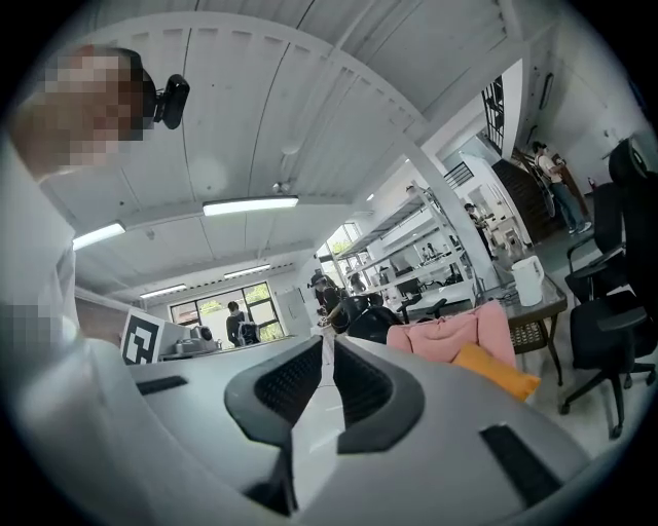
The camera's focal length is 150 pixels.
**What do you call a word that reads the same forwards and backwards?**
A palindrome

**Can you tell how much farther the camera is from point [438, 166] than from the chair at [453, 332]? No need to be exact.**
4.8 metres

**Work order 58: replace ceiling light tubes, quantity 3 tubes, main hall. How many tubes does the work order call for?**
The work order calls for 3 tubes.

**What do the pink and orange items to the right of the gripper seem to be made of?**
Soft fabric

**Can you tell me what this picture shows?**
A fisheye view of a bright workshop-like office with a white ceiling, shelves, chairs and several people, seen past a gripper's dark jaws.

